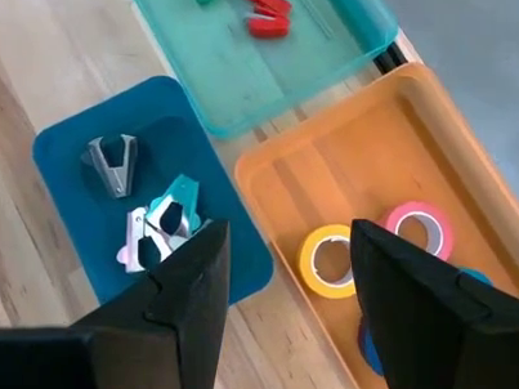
Question: When adding a border on one side to centre the orange tray at (386, 151), which side is left without a border, left or right?
Answer: Left.

Question: Swinging the camera left or right would put the orange tray at (386, 151) farther from the centre of view. Which is it?
Answer: Left.

